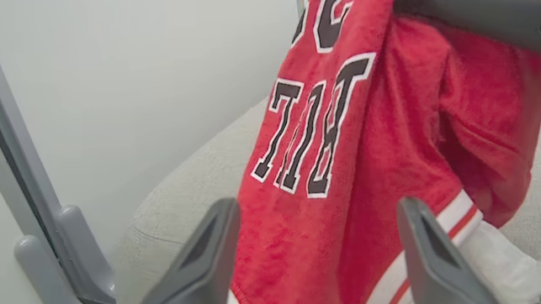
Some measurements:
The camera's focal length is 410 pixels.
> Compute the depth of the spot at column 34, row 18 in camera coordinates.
62.5 centimetres
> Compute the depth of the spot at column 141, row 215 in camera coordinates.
44.0 centimetres
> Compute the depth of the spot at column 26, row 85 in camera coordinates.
61.8 centimetres
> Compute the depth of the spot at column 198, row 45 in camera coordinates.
96.0 centimetres
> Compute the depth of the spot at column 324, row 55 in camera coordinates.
20.8 centimetres
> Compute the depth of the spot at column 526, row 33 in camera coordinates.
14.9 centimetres
